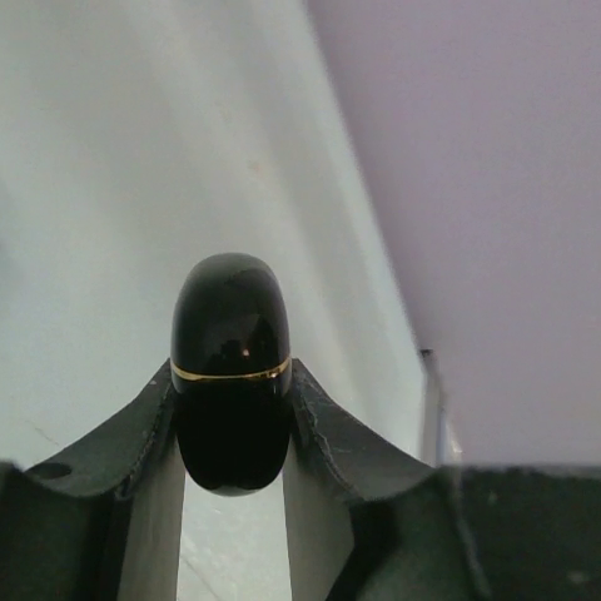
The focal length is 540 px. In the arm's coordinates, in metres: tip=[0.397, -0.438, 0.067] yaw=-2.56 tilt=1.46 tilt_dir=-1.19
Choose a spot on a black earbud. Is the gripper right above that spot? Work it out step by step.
Black earbud: at (231, 356)
Going straight down, the gripper lands at: (94, 398)
Offset right in the image ≈ -0.049 m (measured in the arm's xy plane; from this camera angle, the point appears right of the landing spot)
Offset up in the image ≈ -0.018 m (measured in the arm's xy plane; from this camera angle, the point appears above the landing spot)
Image right, in the arm's axes = (cos(yaw), sin(yaw)) = (cos(-2.56), sin(-2.56)) = (-0.836, -0.549)
Image up, in the arm's axes = (-sin(yaw), cos(yaw)) = (0.549, -0.836)
Move = offset right × image right + offset up × image up = -0.049 × (-0.836, -0.549) + (-0.018) × (0.549, -0.836) = (0.031, 0.042) m
New position = tip + move = (0.397, -0.438) + (0.031, 0.042) = (0.428, -0.396) m
Length of the move = √(0.031² + 0.042²) = 0.052 m
Lined up (within 0.02 m)? 0.052 ≥ 0.02, so no
